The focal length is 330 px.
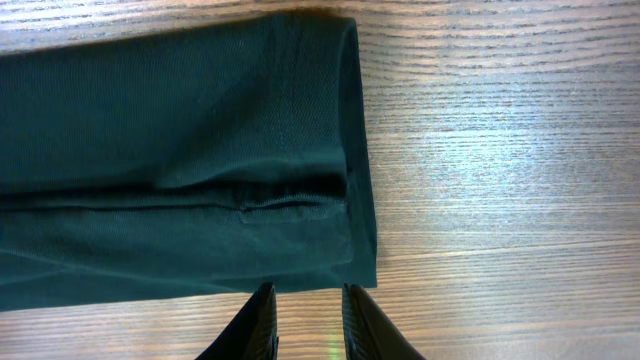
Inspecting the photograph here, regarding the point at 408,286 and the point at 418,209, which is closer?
the point at 418,209

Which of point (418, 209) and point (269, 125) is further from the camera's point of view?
point (418, 209)

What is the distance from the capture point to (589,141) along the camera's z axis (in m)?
0.162

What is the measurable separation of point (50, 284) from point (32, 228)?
2.65 inches

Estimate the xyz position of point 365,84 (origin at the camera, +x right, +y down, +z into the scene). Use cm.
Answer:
(2.1, -4.1, 13.9)

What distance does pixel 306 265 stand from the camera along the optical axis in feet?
0.665

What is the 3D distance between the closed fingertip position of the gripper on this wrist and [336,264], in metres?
0.113

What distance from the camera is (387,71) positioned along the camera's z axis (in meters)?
0.136

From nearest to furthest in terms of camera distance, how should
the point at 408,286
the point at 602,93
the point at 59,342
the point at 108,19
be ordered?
the point at 108,19 < the point at 602,93 < the point at 408,286 < the point at 59,342

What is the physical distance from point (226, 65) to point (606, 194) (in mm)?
219

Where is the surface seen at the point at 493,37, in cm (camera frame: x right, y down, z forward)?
(7.1, -5.7, 12.9)

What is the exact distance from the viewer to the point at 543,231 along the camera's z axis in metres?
0.205

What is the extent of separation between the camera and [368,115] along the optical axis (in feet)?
0.488

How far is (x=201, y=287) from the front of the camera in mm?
220

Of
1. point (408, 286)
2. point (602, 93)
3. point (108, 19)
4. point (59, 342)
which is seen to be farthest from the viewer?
point (59, 342)

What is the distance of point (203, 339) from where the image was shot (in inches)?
10.98

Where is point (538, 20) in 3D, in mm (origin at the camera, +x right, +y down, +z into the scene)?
(86, -62, 125)

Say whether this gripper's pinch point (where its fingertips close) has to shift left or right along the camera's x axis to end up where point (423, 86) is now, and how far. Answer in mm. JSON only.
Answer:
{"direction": "right", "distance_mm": 47}

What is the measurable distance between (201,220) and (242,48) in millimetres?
92

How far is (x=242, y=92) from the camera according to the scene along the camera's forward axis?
134mm

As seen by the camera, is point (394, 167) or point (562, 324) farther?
point (562, 324)

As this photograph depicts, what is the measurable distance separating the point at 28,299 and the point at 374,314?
0.269m

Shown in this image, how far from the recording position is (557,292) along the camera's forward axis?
25.1 cm

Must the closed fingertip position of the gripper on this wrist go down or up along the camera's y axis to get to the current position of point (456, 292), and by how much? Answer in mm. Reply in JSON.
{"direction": "down", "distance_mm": 52}

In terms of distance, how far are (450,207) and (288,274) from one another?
0.110 m

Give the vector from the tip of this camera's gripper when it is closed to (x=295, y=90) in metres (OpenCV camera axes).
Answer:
(-0.008, -0.070, 0.034)

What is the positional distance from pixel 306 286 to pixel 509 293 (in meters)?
0.159
